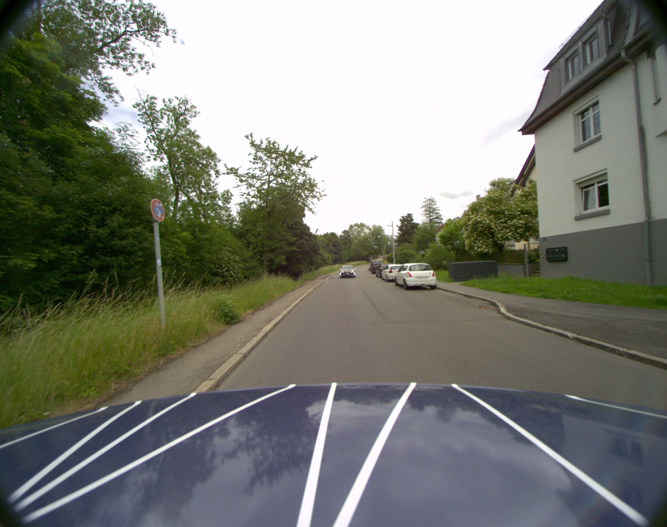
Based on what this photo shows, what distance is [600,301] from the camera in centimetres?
709

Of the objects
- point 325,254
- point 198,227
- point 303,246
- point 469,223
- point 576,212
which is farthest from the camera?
point 325,254

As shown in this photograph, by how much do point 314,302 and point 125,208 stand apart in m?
9.23

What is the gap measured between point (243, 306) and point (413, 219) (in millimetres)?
78071

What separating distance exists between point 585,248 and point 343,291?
38.9 ft

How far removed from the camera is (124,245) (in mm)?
9157

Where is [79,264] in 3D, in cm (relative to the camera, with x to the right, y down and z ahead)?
(-946, -6, 869)

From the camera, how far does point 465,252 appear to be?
74.3 ft

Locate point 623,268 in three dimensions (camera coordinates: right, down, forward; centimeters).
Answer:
(1194, 11, 969)

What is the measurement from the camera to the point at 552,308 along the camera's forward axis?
270 inches

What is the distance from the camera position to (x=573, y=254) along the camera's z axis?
11.8 meters

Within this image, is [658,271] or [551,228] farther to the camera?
[551,228]

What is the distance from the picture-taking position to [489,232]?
17.9 metres

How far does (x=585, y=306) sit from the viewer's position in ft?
22.6

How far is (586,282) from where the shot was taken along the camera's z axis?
33.7ft

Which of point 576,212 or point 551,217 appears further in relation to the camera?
point 551,217

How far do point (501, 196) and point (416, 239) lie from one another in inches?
1846

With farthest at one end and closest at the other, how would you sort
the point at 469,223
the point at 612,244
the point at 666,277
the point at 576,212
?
the point at 469,223 → the point at 576,212 → the point at 612,244 → the point at 666,277

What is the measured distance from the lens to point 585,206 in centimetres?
1281

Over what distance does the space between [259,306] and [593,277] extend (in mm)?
15015

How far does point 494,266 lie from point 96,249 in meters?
20.4

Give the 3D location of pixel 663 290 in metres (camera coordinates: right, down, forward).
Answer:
(11.06, 0.82, 7.89)

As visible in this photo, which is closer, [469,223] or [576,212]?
[576,212]
